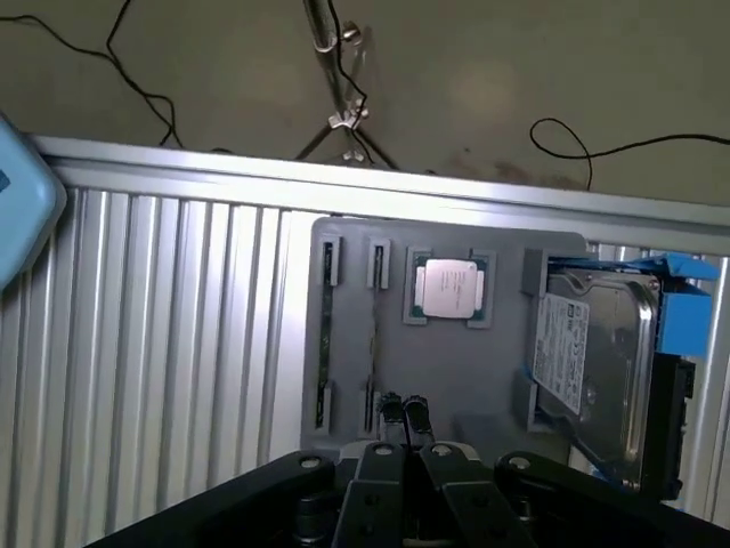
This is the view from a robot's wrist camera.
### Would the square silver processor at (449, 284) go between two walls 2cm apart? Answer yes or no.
No

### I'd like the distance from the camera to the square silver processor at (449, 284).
Around 32.3cm

